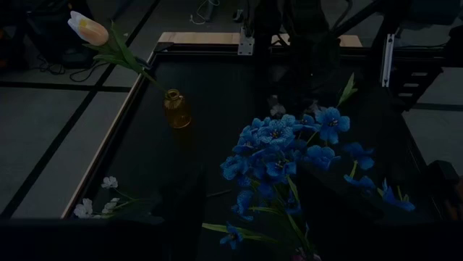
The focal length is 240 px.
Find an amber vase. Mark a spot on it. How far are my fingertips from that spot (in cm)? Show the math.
Where the fingertips would meet: at (254, 173), depth ≈ 11.0 cm
Amber vase: at (176, 106), depth ≈ 56.8 cm
Ahead = object depth - fingertip depth = 56.8 - 11.0 = 45.8 cm
Right of the fingertips ≈ -14.8 cm
Down from the fingertips ≈ -8.3 cm
Total distance = √(ahead² + right² + down²) = √(45.8² + (-14.8)² + (-8.3)²) = 48.8 cm
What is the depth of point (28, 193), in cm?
142.0
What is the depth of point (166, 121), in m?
0.637
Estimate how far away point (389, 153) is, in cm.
54.6
